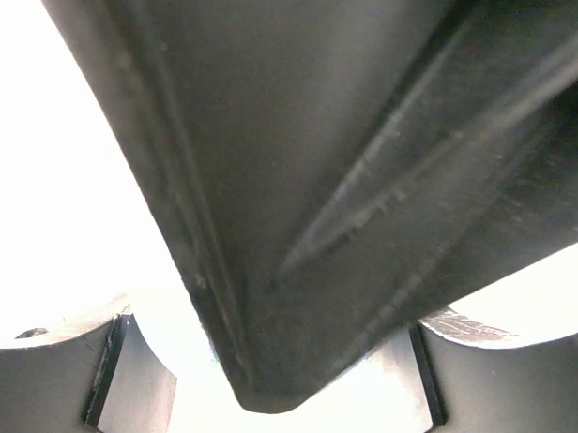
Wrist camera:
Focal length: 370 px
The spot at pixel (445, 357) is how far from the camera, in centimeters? 6.4
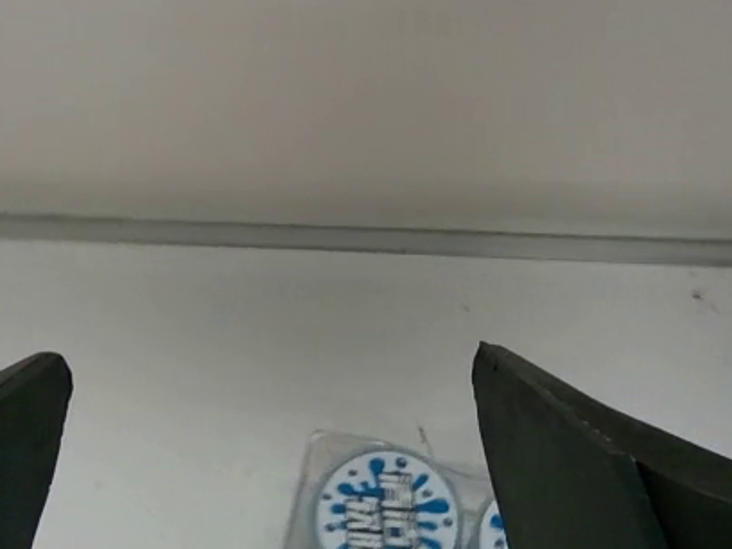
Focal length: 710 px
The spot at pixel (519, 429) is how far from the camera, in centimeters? 12.2
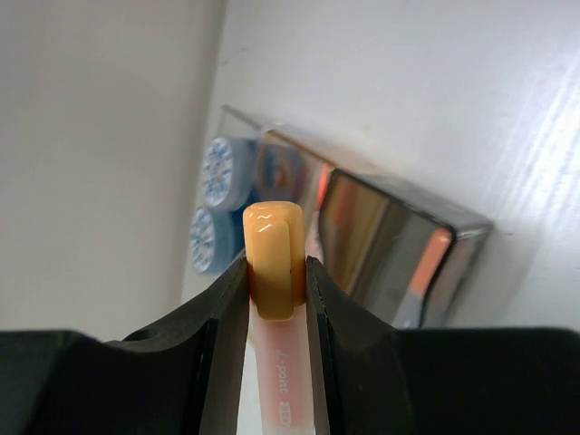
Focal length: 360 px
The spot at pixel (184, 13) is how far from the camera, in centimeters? 42.5
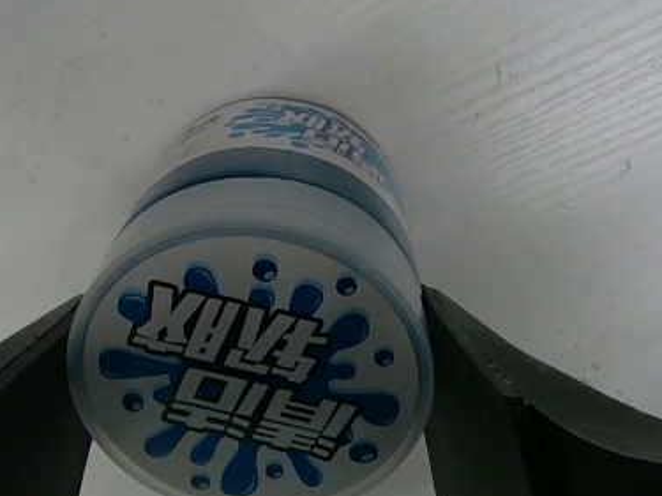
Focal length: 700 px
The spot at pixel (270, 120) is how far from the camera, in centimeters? 14.7
